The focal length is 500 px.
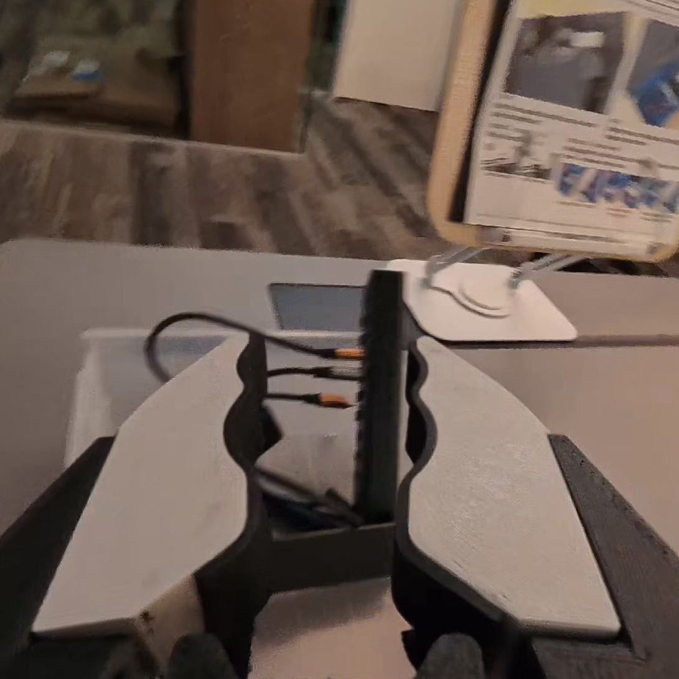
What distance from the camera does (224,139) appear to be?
2737 millimetres

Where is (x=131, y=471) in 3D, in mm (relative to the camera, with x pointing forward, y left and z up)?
(83, 35, -23)

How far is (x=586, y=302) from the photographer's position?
73.4 centimetres

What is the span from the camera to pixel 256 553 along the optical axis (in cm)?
7.0

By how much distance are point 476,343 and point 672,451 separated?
230mm

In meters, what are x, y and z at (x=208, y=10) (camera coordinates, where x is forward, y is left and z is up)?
(2.339, 0.584, 1.449)

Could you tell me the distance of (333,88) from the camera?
3.929 meters

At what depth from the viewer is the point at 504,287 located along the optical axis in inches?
27.22

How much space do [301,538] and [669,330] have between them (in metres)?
0.685

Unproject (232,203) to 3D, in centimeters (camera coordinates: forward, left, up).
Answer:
(229.5, 48.0, 60.0)

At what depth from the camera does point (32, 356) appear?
16.44 inches

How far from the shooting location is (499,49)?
431mm

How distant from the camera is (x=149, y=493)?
0.259ft

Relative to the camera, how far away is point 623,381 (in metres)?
0.597
